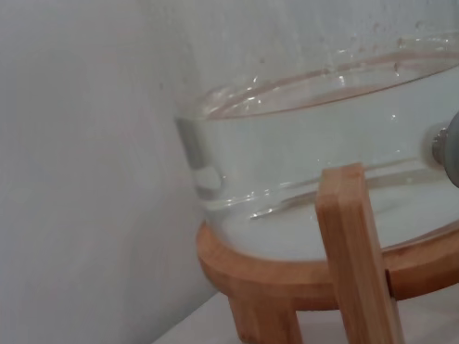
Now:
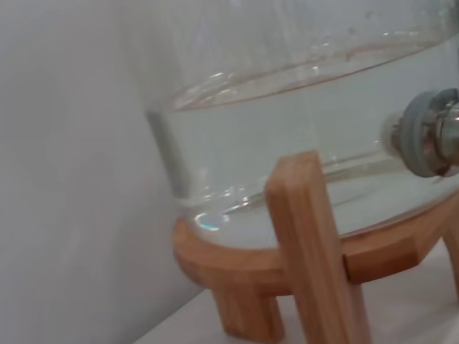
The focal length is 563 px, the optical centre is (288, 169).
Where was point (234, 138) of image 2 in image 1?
[271, 148]
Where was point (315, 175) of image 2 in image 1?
[364, 190]
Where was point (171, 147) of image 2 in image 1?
[202, 155]
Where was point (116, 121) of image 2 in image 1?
[130, 122]
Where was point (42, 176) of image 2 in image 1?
[56, 179]
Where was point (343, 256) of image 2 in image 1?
[386, 271]
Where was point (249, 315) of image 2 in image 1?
[267, 323]
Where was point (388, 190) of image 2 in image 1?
[429, 203]
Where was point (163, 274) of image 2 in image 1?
[175, 279]
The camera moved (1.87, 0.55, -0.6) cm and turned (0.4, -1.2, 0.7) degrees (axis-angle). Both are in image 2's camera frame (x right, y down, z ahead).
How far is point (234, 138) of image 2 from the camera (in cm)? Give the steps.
In image 1: (271, 148)
Lens distortion: small
Without the rotation = (271, 148) rotated by (-0.4, 1.2, -0.7) degrees = (283, 152)
Shift in x = 283 − 234 = 49 px
Pixels from centre = 283 − 288 = -5 px
Depth = (focal length × move right − pixels from centre × move ahead) / shift = (563 × 1.87 − (-5) × (-0.6)) / 49 = (1052.81 − 3) / 49 = 1049.81 / 49 = 21.4 cm
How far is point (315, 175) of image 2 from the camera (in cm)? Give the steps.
In image 1: (364, 190)
Lens distortion: small
Without the rotation = (364, 190) rotated by (-0.4, 1.2, -0.7) degrees = (376, 193)
Shift in x = 376 − 315 = 61 px
Pixels from centre = 376 − 288 = 88 px
Depth = (focal length × move right − pixels from centre × move ahead) / shift = (563 × 1.87 − 88 × (-0.6)) / 61 = (1052.81 − (-52.8)) / 61 = 1105.61 / 61 = 18.1 cm
